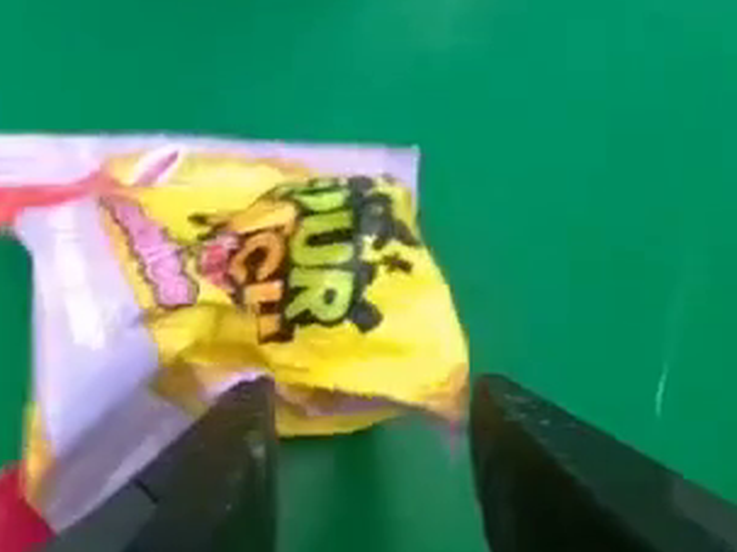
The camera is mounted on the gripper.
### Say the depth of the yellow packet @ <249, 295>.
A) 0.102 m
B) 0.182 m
A

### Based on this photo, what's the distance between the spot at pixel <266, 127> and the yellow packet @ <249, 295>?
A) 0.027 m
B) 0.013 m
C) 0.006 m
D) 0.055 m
D

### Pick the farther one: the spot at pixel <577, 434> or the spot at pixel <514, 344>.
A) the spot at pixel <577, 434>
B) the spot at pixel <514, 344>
B

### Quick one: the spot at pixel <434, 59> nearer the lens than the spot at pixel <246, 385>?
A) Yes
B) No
B

